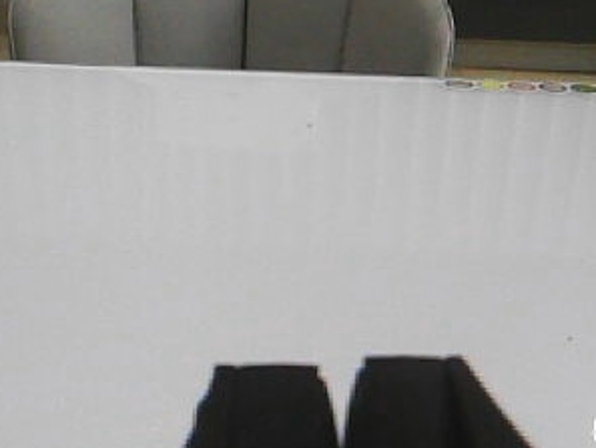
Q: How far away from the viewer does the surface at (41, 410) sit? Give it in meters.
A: The surface at (41, 410) sits about 0.434 meters away.
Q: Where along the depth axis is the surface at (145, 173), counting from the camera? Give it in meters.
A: Maybe 0.668 meters.
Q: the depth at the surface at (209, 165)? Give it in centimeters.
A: Looks like 68.3 centimeters.
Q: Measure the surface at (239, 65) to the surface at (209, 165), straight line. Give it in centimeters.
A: They're about 52.4 centimeters apart.
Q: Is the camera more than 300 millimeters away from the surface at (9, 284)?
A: Yes
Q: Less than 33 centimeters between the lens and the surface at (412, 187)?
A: No
